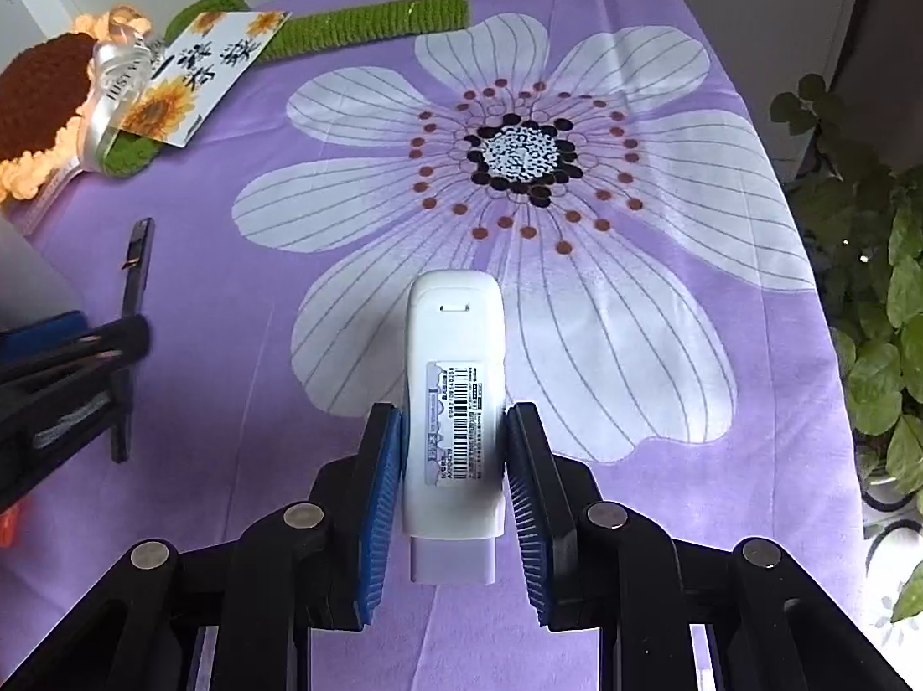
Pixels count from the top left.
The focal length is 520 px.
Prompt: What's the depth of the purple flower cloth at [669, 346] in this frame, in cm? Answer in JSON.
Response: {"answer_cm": 15.7}

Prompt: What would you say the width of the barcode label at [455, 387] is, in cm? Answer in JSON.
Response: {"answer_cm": 1.3}

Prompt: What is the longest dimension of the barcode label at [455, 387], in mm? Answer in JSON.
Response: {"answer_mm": 29}

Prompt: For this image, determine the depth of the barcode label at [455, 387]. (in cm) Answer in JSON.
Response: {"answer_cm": 11.7}

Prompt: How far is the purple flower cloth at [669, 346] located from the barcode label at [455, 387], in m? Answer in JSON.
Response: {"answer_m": 0.081}

